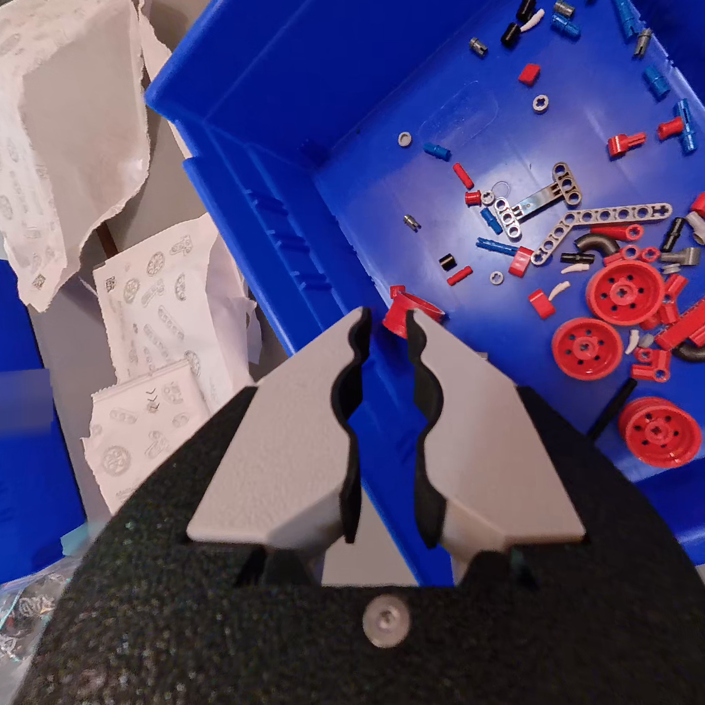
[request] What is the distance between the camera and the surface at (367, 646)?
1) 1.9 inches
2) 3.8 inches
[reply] 1) 1.9 inches
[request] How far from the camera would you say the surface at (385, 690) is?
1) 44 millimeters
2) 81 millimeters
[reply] 1) 44 millimeters
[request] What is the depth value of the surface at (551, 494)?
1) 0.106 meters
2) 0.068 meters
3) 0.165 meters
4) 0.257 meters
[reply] 2) 0.068 meters
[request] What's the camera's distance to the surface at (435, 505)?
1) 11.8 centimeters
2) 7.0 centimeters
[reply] 2) 7.0 centimeters
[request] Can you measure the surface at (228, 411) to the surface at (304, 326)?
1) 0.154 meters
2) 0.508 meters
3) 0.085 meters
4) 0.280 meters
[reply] 3) 0.085 meters
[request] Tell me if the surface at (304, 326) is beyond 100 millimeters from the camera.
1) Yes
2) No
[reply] 1) Yes
